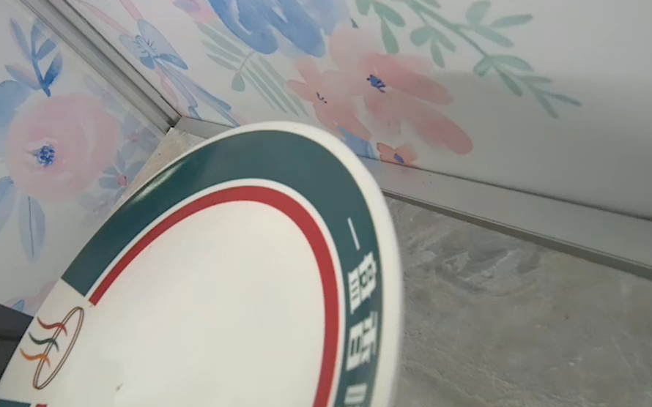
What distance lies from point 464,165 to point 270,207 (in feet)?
0.613

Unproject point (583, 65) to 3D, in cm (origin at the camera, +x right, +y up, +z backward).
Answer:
(9.5, 4.8, -20.0)

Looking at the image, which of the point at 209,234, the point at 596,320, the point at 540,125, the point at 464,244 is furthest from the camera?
the point at 464,244

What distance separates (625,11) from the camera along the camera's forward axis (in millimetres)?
173

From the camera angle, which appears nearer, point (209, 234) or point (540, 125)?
point (209, 234)

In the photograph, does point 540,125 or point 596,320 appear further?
point 540,125

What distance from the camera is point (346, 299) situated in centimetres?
10.4

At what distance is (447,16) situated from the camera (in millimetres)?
222

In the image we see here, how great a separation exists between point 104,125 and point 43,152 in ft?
0.273

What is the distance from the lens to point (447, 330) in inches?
9.68

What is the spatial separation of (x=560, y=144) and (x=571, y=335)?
8.2cm

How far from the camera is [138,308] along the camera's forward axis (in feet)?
0.579

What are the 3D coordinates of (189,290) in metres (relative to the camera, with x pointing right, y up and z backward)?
(-0.048, -0.028, -0.163)

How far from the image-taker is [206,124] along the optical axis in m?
0.574

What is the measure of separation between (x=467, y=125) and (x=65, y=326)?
8.57 inches

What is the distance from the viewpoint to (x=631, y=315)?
207 mm

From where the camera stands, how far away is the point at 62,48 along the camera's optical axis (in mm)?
590

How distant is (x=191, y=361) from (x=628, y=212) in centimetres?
21.3

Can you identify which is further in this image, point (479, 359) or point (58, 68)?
point (58, 68)

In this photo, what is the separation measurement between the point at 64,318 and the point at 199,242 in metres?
0.075

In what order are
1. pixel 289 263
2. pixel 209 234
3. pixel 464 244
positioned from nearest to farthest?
pixel 289 263, pixel 209 234, pixel 464 244

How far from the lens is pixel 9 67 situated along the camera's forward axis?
0.559m

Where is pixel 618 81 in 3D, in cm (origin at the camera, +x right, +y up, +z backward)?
(10.6, 4.1, -19.6)
